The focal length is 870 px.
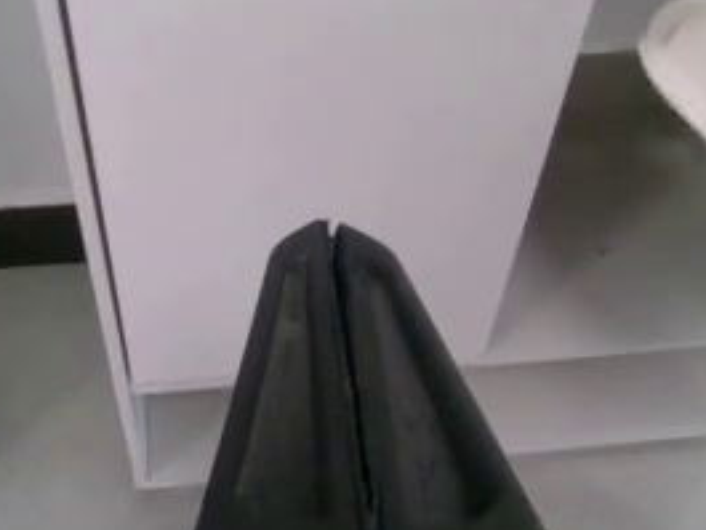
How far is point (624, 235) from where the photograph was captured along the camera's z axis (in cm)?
70.2

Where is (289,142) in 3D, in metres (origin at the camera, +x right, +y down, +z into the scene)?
(-0.033, -0.062, 0.444)

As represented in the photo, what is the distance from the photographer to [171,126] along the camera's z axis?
0.424m

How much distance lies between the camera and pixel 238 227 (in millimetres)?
481

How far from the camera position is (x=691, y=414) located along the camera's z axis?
2.374 feet

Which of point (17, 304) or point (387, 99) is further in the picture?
point (17, 304)

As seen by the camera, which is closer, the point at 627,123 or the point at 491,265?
the point at 491,265

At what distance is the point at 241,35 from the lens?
1.294 ft

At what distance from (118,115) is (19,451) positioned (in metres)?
0.368

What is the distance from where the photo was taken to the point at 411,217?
0.498m

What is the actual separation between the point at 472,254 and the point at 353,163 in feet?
0.357

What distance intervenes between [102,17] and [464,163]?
8.03 inches

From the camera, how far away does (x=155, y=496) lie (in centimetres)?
65.1

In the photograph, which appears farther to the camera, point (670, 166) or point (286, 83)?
point (670, 166)

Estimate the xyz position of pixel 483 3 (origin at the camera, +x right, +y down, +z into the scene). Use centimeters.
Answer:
(5.8, -11.8, 40.8)

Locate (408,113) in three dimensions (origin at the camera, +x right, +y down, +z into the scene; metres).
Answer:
(0.027, -0.076, 0.444)

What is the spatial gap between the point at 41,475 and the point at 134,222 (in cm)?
29.4

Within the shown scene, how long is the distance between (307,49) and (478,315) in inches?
9.32

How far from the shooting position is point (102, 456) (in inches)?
26.36

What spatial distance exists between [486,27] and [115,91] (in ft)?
0.575

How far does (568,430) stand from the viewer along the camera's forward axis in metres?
0.707
